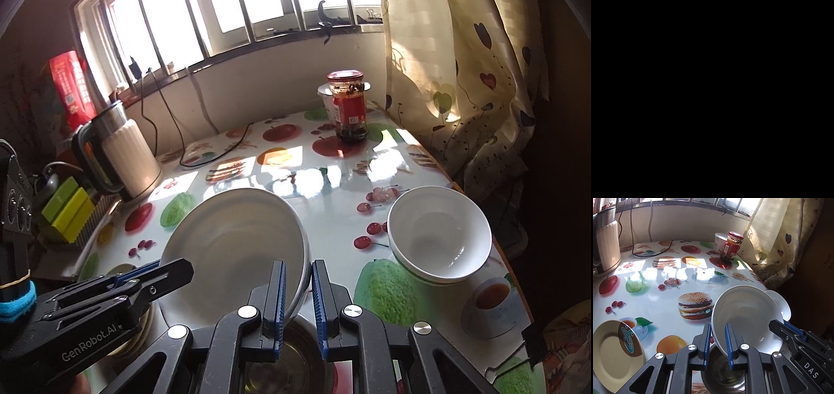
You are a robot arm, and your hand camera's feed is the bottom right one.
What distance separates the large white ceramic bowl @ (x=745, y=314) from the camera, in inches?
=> About 6.2 in
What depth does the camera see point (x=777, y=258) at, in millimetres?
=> About 567 mm
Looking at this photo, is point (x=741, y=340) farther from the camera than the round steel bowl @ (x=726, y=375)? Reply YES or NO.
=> NO
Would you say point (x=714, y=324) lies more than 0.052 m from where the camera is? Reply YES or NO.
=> YES
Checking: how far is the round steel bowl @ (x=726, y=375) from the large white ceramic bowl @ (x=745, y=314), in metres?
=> About 0.133 m
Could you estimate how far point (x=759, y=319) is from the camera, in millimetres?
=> About 156 mm
